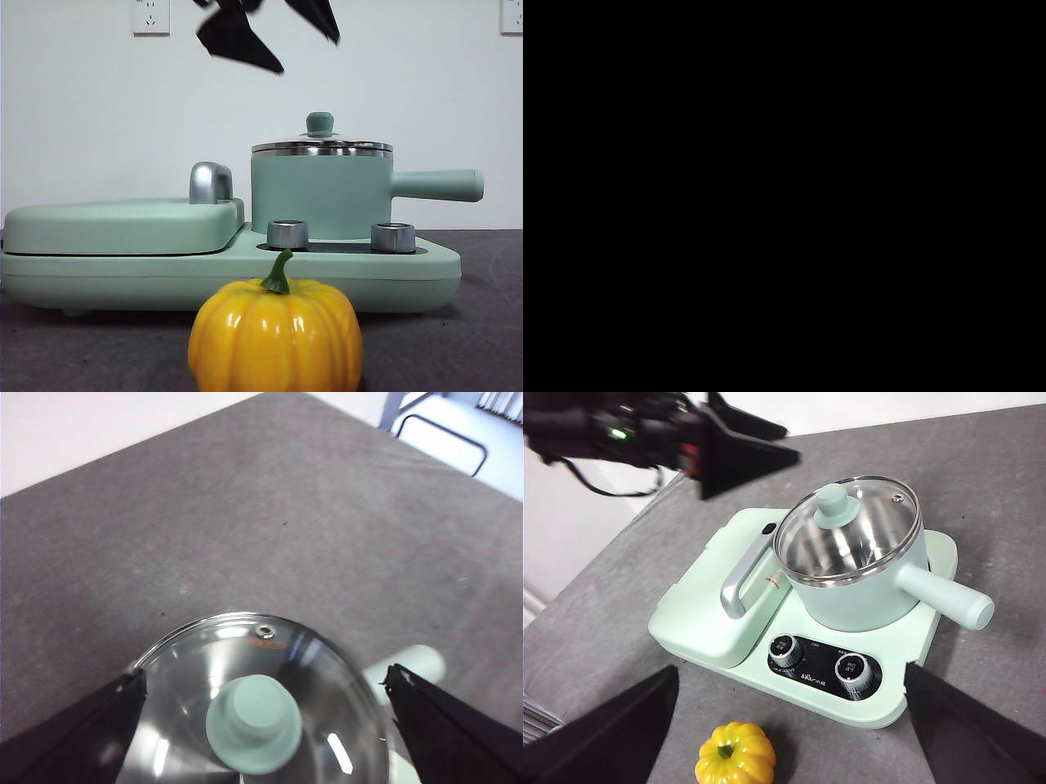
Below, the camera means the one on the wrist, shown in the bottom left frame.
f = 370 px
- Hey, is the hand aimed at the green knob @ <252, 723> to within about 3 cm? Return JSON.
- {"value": false}
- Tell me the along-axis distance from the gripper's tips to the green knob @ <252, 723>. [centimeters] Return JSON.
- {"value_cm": 3.5}
